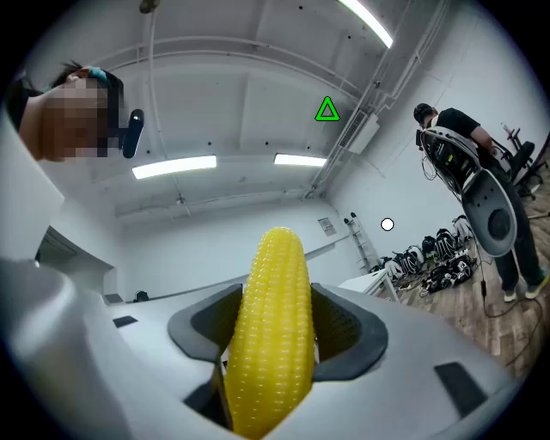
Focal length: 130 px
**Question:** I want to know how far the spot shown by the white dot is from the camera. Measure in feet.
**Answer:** 8.6 ft.

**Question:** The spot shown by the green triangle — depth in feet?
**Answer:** 7.0 ft.

